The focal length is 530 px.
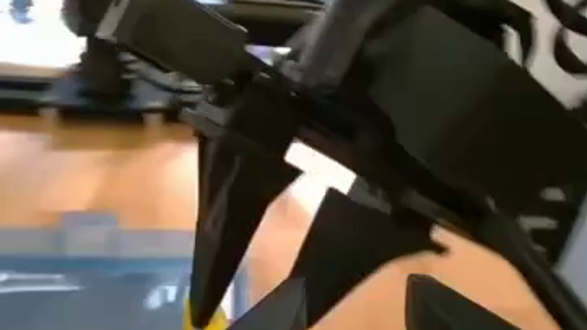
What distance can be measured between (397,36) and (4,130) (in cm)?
48.0

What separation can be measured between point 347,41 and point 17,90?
0.512 metres

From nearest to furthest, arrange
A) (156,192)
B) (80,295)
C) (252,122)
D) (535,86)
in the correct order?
(535,86)
(252,122)
(80,295)
(156,192)

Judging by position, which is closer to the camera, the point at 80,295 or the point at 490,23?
the point at 490,23

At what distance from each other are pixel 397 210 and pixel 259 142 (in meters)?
0.066

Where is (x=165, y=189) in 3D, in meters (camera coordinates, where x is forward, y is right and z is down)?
(0.451, -0.110, 0.022)

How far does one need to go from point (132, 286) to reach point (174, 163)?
183 mm

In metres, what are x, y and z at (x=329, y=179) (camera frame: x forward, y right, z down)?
(0.495, 0.033, 0.015)

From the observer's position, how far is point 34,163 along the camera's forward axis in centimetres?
47.3

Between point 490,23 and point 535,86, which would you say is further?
point 490,23

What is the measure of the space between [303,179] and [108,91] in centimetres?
24.0

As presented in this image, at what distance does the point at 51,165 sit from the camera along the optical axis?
1.549 feet

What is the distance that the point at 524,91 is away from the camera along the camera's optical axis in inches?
5.76

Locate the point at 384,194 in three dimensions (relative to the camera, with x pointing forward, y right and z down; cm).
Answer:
(20.8, 3.6, 1.2)

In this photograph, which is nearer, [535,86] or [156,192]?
[535,86]

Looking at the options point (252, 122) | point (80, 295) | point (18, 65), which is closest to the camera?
point (252, 122)

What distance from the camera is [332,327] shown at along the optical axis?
31.6 cm

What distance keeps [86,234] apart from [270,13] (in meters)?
0.594

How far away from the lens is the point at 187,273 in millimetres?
349

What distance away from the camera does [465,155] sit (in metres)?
0.152

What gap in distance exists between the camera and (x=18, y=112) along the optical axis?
0.569 metres

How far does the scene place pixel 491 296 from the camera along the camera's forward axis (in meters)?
0.358

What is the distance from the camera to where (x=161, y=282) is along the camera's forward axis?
33.9 centimetres
